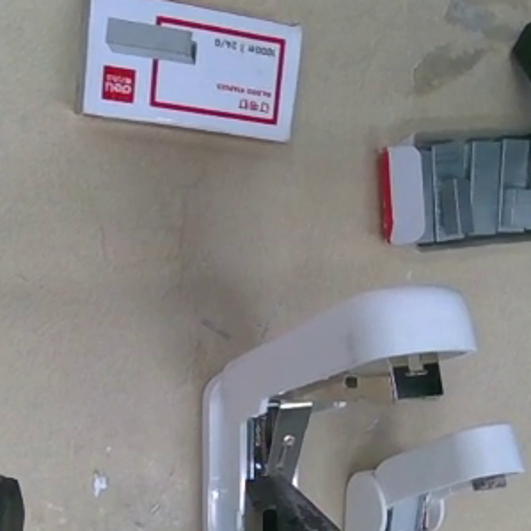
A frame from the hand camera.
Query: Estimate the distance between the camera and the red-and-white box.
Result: ~23.5 cm.
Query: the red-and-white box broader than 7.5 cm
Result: No.
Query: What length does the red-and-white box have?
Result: ~6.7 cm.
